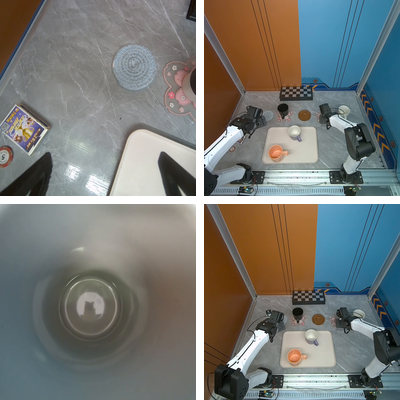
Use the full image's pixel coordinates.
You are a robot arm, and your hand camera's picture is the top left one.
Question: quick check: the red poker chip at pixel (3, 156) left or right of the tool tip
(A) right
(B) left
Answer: (B) left

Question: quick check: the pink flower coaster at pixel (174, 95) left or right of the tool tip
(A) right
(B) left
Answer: (A) right

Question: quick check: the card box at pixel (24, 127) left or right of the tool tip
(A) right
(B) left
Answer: (B) left

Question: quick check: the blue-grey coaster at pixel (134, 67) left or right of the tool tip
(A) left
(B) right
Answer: (B) right

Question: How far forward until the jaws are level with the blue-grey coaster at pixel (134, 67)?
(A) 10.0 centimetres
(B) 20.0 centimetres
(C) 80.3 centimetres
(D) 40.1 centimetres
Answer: (B) 20.0 centimetres

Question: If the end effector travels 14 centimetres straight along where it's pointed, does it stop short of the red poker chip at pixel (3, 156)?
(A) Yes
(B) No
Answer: (B) No

